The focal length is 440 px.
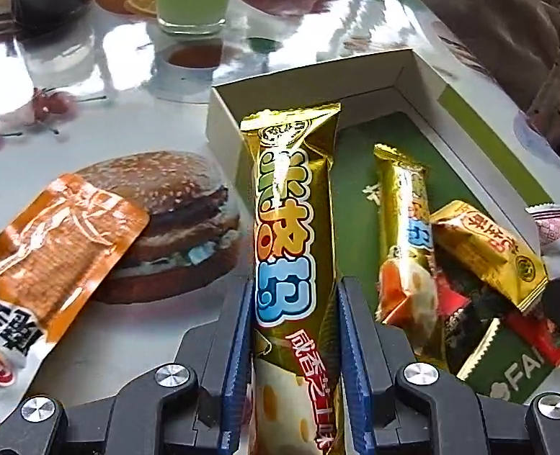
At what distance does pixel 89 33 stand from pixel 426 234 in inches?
10.12

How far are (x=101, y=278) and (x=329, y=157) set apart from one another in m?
0.110

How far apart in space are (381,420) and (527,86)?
64.6cm

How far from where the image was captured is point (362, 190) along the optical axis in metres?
0.243

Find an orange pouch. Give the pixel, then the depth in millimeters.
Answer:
[45,278], 168 millimeters

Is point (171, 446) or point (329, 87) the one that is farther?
point (329, 87)

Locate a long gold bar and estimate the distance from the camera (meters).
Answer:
(294, 264), 0.116 meters

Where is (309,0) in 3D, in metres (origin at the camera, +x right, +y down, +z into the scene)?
(0.025, -0.194, 0.345)

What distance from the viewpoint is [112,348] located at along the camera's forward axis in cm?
17.5

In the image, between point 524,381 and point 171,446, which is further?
point 524,381

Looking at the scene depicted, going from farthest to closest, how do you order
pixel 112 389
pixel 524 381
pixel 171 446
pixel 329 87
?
pixel 329 87 > pixel 524 381 > pixel 112 389 > pixel 171 446

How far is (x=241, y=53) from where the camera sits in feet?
0.946

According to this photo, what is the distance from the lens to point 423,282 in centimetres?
17.6

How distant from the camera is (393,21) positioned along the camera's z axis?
1.148 feet

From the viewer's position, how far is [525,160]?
0.287 m

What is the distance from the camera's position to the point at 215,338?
0.313 ft

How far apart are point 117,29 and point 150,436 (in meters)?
0.291

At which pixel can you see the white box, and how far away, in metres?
(409, 73), 0.280 metres

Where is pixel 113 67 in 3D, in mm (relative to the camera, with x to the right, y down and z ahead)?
(-108, -101, 258)

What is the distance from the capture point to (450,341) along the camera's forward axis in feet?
0.576

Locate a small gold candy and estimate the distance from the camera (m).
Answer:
(492, 257), 0.205 m
